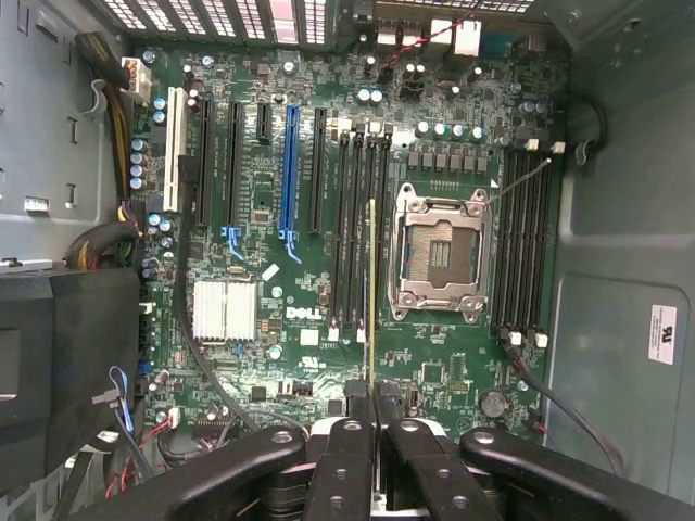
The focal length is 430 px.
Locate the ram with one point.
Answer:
(371, 292)

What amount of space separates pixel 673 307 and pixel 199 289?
29.3 centimetres

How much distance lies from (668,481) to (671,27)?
0.239 m

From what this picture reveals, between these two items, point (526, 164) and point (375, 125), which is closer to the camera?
point (375, 125)

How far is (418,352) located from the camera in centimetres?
33.1

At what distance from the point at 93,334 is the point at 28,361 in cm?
4.5

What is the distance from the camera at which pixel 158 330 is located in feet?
1.045

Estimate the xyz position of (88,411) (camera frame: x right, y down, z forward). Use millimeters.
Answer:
(-144, 82, 236)

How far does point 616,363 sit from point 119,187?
0.351 meters

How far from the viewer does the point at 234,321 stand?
0.314m

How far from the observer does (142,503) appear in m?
0.075

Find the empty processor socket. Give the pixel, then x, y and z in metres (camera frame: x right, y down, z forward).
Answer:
(440, 252), at (0.071, -0.010, 0.324)

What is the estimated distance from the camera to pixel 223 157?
31.3 cm

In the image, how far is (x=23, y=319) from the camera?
18.9 cm

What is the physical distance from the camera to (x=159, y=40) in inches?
12.05

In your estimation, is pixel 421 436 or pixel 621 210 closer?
pixel 421 436

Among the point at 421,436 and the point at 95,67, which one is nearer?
the point at 421,436

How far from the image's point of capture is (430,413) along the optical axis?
334 millimetres

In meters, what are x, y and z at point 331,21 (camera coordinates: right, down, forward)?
(-0.009, -0.155, 0.269)
